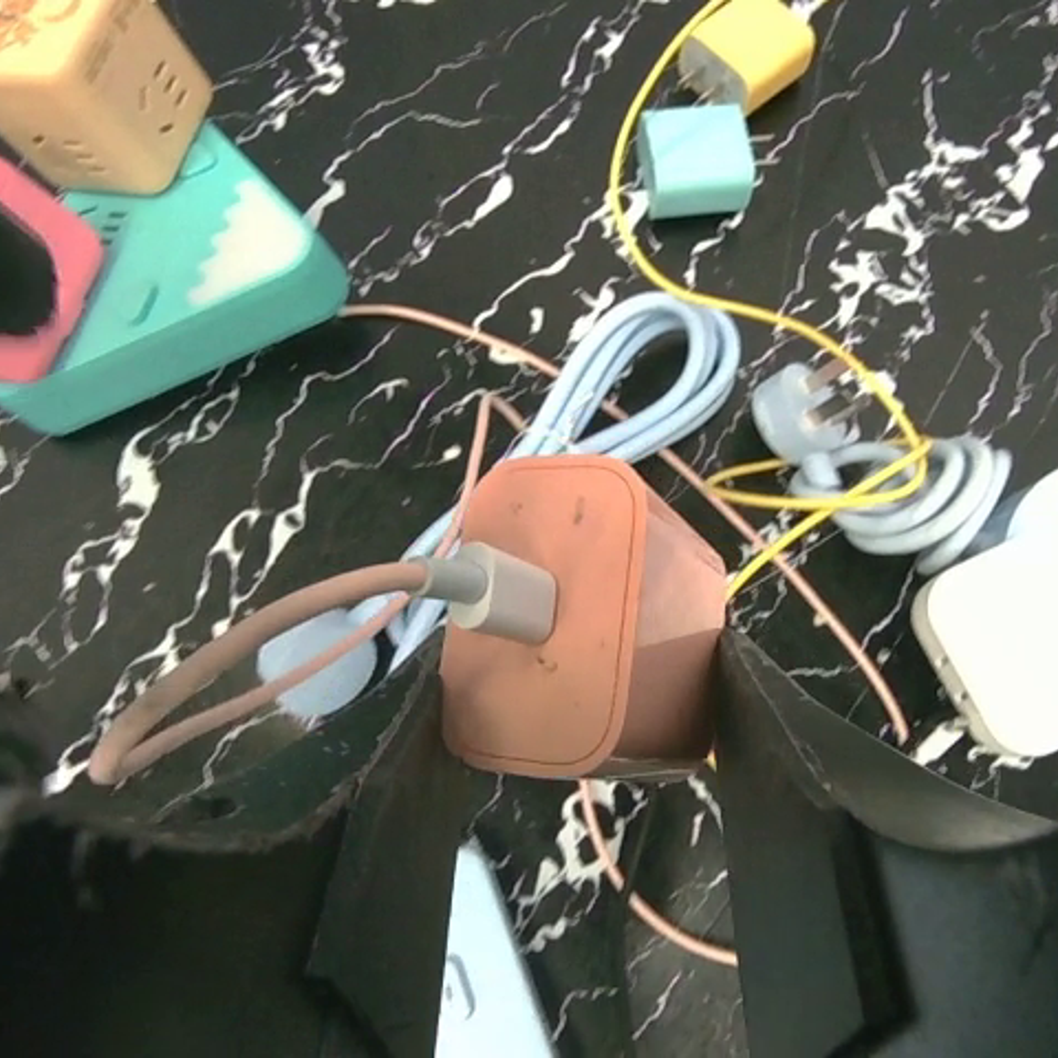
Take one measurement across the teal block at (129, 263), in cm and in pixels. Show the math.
Physical size ≈ 8.2 cm
Edges: (95, 195), (187, 381)
Size in pixels = sqrt((187 - 95)^2 + (381 - 195)^2) = 208 px
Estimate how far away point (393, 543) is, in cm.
32.9
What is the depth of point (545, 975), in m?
0.286
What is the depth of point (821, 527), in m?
0.336
